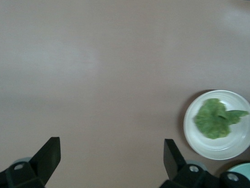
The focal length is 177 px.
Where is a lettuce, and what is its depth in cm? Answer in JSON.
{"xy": [214, 117], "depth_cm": 50.1}
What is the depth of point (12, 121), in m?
0.534
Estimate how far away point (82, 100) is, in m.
0.527
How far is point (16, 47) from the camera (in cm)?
52.8
